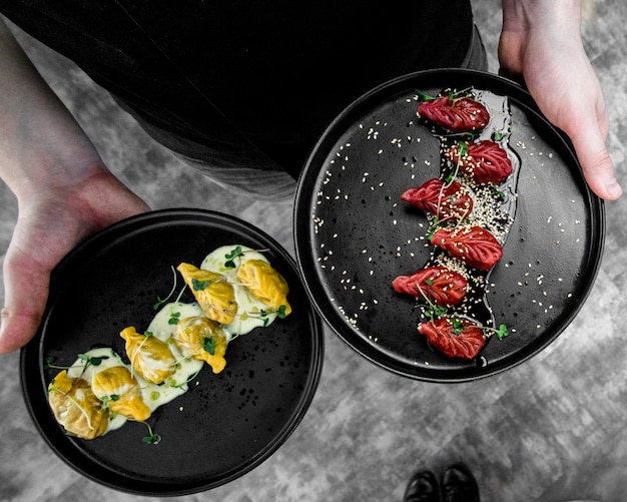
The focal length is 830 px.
- How far does the dumpling at (77, 407) lie from the point of view of this shot?
- 73 cm
- Would you say the microgreen sprout at (237, 256) is wider than 3 cm? (Y/N)
- N
- What would you say the width of the black ceramic plate at (394, 232) is?
- 25 cm
- What's the actual width across the dumpling at (77, 407)?
- 4 cm
- Length of the dumpling at (77, 407)?
- 7 cm
- Tell me the distance from the camera to the black ceramic plate at (394, 232).
- 67 cm
